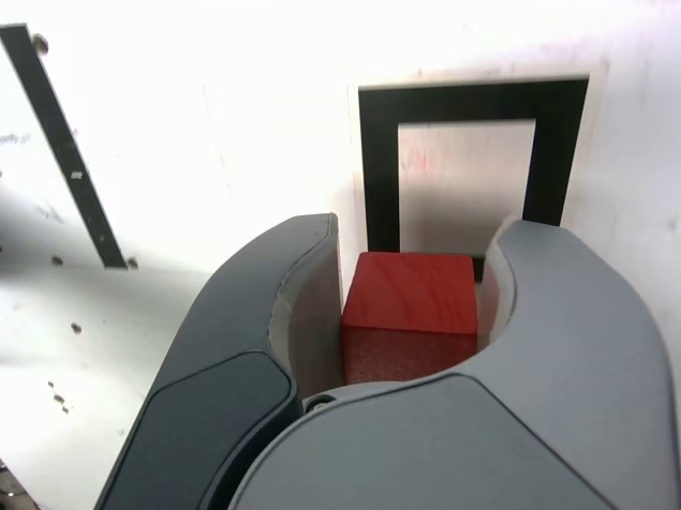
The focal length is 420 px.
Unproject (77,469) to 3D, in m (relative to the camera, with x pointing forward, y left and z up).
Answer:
(0.473, 0.302, -0.247)

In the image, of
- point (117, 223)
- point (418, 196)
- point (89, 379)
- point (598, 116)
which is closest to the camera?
point (598, 116)

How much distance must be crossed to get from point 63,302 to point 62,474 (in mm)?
301

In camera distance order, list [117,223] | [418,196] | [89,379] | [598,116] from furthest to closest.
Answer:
[89,379]
[117,223]
[418,196]
[598,116]

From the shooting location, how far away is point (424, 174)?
209 millimetres

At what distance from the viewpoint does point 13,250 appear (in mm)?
303

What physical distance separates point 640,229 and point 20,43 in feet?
1.08

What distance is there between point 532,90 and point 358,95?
0.08m

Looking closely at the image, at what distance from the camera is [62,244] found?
11.40 inches

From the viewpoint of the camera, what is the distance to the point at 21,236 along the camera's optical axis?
29.4 centimetres

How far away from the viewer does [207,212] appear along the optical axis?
24.9 cm

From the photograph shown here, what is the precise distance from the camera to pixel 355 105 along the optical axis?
199 mm

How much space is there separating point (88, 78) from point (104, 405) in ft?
0.99

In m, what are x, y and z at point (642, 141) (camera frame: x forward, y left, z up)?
(0.181, -0.131, 0.049)

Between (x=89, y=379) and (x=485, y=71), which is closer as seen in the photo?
(x=485, y=71)

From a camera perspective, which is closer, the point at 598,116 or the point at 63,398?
the point at 598,116

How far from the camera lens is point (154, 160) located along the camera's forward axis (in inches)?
9.39

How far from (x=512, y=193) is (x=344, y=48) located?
0.343ft

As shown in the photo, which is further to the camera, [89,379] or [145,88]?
[89,379]

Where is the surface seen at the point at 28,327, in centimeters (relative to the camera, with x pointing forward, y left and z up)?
(34.9, 26.5, -6.2)

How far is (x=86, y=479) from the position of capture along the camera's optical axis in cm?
48.2

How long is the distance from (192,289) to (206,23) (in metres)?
0.17

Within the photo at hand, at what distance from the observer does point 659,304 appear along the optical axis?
0.713 feet
